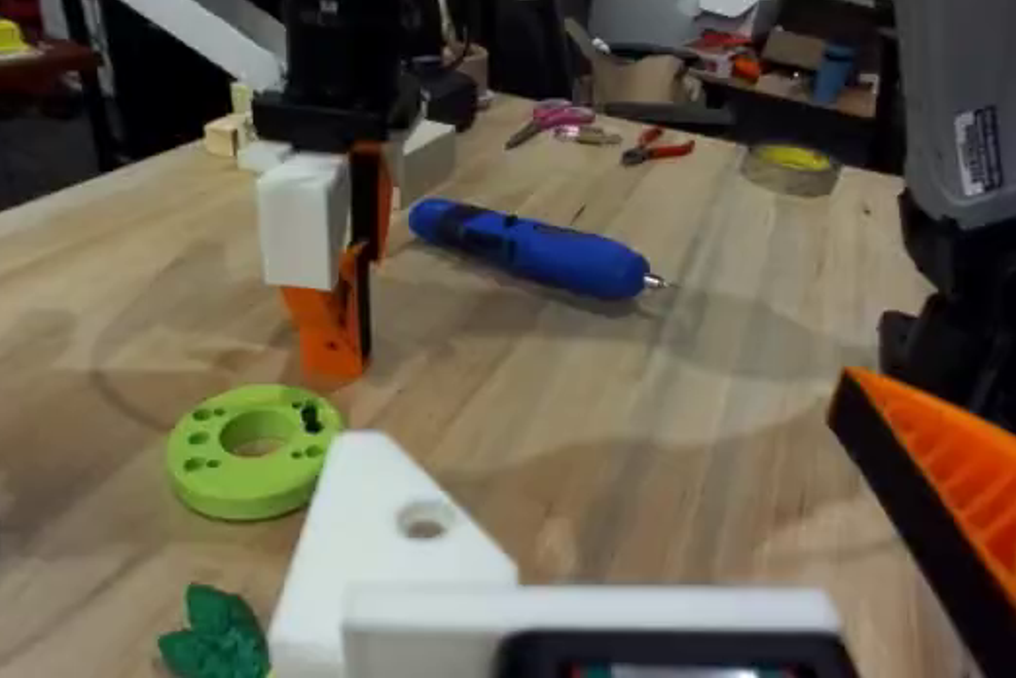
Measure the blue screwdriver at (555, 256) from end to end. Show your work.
True size: about 21.9 cm
Edge pixels: (410, 222), (667, 283)
Size in pixels = sqrt((667 - 410)^2 + (283 - 222)^2) = 264 px
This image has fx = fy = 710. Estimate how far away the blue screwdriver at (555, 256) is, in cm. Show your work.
Depth = focal length * true size / size in pixels = 710 * 21.9 / 264 = 58.9 cm
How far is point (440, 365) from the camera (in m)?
0.47
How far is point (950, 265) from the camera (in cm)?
39.9
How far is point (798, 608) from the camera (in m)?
0.10
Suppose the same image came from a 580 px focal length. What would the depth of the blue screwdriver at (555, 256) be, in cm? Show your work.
Depth = focal length * true size / size in pixels = 580 * 21.9 / 264 = 48.1 cm
